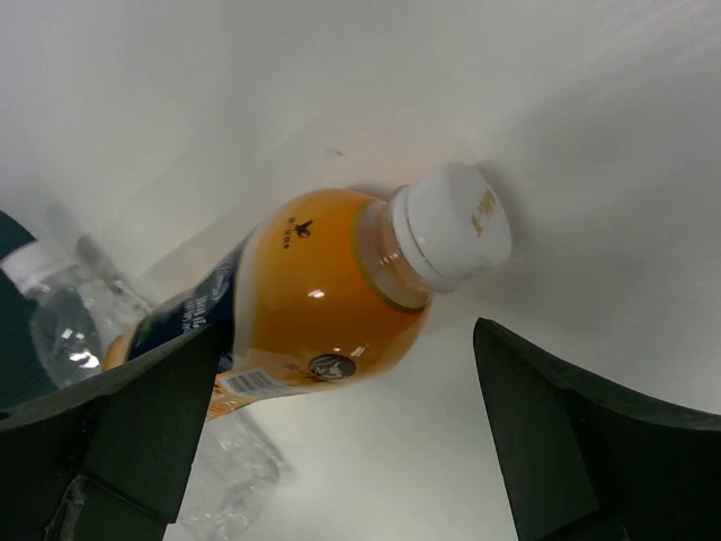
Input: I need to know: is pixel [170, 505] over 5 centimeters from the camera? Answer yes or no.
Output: Yes
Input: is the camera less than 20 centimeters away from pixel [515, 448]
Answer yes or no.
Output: Yes
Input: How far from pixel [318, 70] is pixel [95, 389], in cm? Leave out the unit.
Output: 11.9
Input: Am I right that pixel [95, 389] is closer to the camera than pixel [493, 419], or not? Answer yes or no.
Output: Yes
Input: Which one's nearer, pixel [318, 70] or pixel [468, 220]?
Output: pixel [468, 220]
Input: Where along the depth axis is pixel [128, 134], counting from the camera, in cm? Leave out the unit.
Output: 21.5
